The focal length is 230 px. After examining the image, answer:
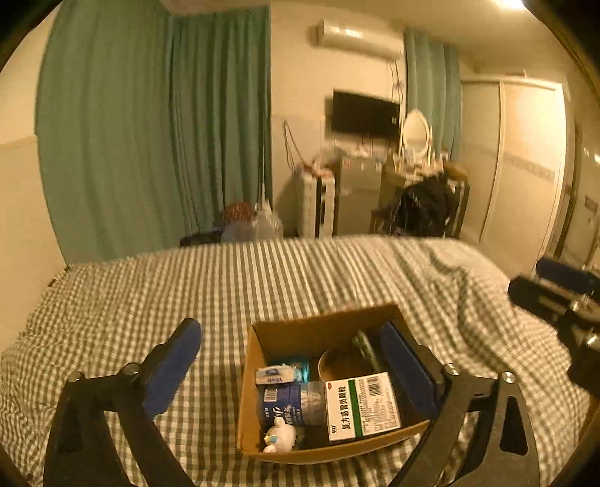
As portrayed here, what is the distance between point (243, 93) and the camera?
1.72m

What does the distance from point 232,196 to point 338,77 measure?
62.93 inches

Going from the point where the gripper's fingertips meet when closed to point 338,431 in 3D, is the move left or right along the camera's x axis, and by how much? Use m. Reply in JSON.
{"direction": "right", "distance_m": 0.049}

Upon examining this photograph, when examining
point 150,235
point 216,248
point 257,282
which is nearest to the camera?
point 257,282

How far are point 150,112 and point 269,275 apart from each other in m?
1.64

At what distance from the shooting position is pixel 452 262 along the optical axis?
0.54 metres

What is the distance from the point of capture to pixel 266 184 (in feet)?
7.03

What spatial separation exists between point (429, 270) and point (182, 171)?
6.951 feet

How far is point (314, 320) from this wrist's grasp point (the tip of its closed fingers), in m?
0.19

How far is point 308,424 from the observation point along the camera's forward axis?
0.24 meters

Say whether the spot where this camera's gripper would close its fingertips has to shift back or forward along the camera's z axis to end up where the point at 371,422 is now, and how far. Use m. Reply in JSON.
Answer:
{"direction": "forward", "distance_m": 0.056}

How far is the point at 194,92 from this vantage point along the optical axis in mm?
1604

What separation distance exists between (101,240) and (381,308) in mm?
1169

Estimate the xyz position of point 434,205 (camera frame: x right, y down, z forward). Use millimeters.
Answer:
(836, -298, 1148)

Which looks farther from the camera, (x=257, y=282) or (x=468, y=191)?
(x=468, y=191)

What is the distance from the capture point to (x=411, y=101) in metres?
1.78

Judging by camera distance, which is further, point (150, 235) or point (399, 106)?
point (399, 106)

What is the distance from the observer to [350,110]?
5.884 ft

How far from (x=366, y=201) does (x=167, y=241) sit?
1.74m

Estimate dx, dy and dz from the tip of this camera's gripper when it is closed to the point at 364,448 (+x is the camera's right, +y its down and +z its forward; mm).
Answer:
(74, 161, 34)

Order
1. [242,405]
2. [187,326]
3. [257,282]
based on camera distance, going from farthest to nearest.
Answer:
[257,282], [242,405], [187,326]

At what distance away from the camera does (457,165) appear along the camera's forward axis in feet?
6.42

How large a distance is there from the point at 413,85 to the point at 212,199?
2471 mm

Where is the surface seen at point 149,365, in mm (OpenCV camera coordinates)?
(-55, 42, 70)

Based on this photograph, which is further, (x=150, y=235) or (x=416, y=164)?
(x=416, y=164)

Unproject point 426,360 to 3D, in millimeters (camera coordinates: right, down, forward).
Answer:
(54, 42, 75)

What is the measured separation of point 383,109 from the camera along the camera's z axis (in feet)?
5.92
